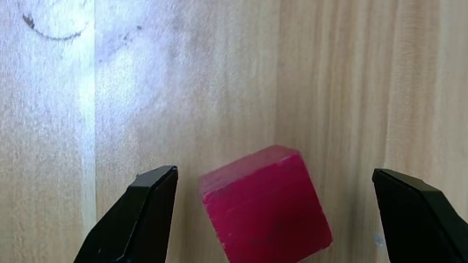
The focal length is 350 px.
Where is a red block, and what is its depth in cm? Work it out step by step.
Location: (262, 202)
Opposite edges: (216, 234), (314, 192)
Apparent size = sqrt((314 - 216)^2 + (234 - 192)^2) = 107 px
Real size ≈ 3.6 cm
Distance = focal length * real size / apparent size = 350 * 3.6 / 107 = 11.8 cm
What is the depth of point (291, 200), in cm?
11.7
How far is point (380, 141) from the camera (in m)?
0.171
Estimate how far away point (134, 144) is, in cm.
15.4
